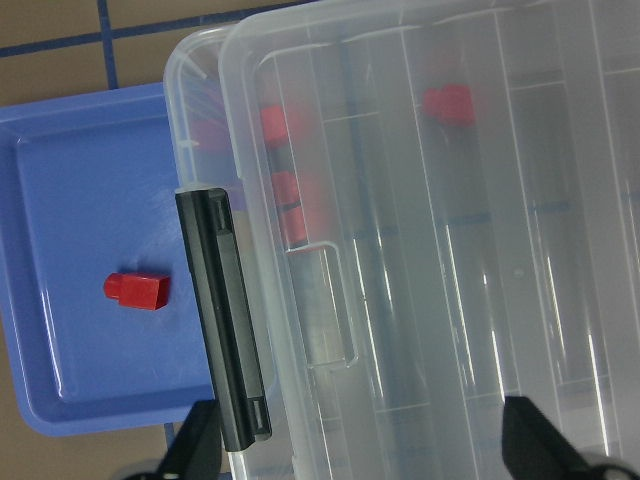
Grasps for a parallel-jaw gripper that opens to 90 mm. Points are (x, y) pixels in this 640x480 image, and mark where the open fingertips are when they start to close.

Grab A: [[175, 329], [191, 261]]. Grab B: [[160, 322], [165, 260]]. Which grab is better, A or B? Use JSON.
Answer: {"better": "B", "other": "misses"}

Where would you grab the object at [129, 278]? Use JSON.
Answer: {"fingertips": [[135, 314], [140, 263]]}

